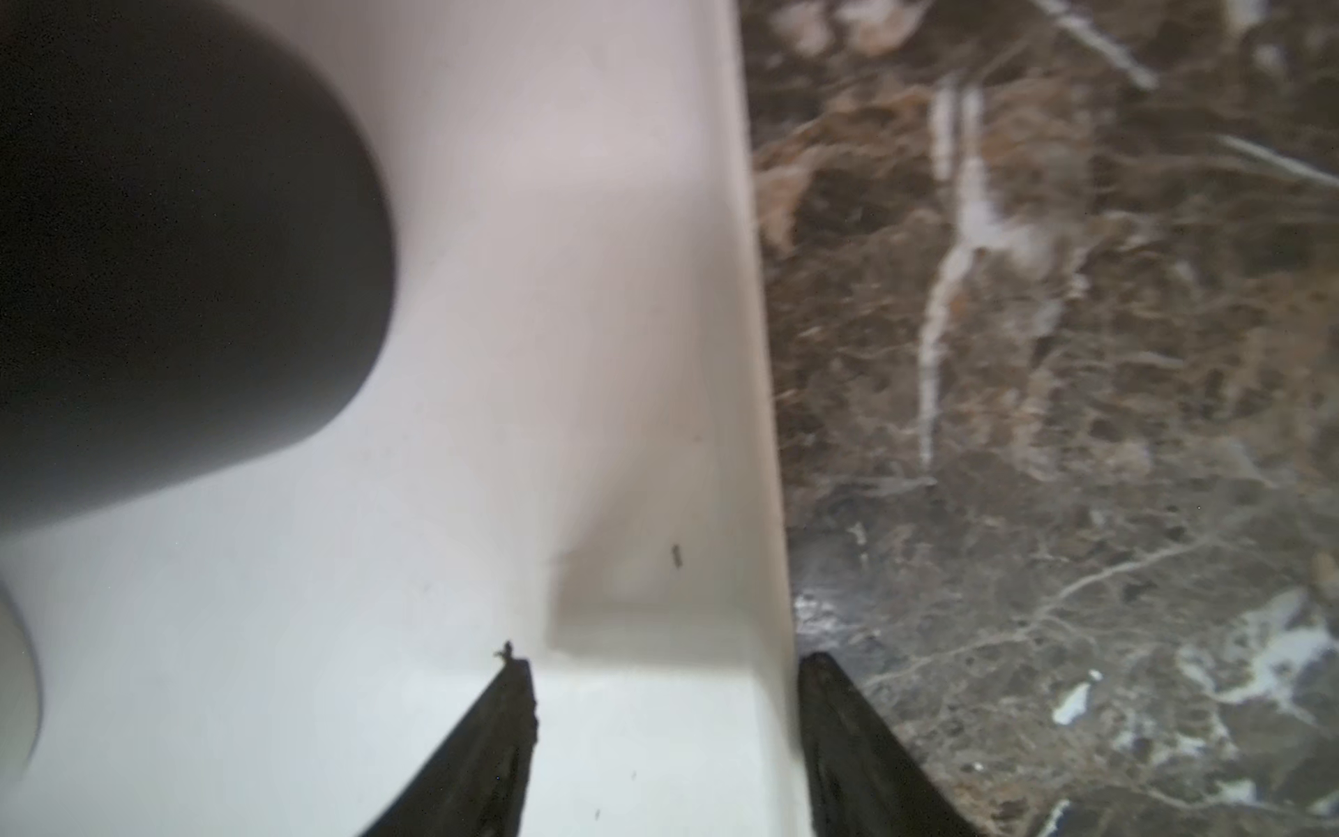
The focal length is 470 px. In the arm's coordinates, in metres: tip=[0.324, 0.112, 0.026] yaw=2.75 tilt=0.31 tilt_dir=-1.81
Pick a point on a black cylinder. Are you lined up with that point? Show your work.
Black cylinder: at (141, 309)
Where the gripper would land: (667, 643)
Error right in the picture: about -0.053 m
Error up in the picture: about 0.068 m
Picture right, in the arm's axes = (cos(yaw), sin(yaw)) = (cos(2.75), sin(2.75)) = (-0.924, 0.382)
Picture up, in the arm's axes = (-sin(yaw), cos(yaw)) = (-0.382, -0.924)
Move = error right * picture right + error up * picture up = -0.053 * (-0.924, 0.382) + 0.068 * (-0.382, -0.924) = (0.023, -0.083) m
New position = tip + move = (0.324, 0.112) + (0.023, -0.083) = (0.347, 0.029) m
Length of the move = sqrt(0.023^2 + (-0.083)^2) = 0.086 m
Lined up (within 0.02 m)? 0.086 >= 0.02, so no
